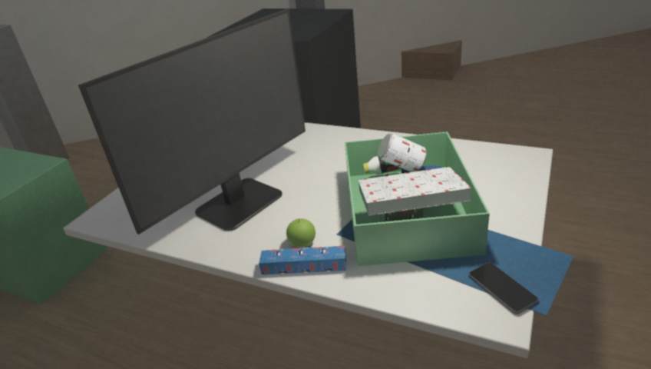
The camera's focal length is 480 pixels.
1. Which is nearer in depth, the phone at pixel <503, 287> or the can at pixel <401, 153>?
The phone
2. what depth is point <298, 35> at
2.41 metres
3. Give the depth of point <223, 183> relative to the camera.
1.36 metres
